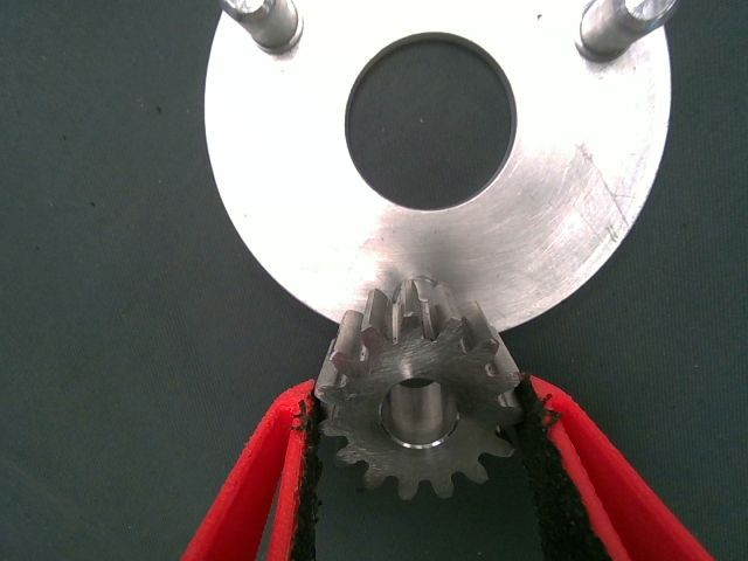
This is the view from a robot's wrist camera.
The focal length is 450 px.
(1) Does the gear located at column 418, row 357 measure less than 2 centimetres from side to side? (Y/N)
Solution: N
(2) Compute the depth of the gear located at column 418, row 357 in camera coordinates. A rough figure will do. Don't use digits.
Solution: eight centimetres
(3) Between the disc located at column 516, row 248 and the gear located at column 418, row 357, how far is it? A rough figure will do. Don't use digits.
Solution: seven centimetres
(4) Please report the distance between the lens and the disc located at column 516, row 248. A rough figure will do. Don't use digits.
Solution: fourteen centimetres
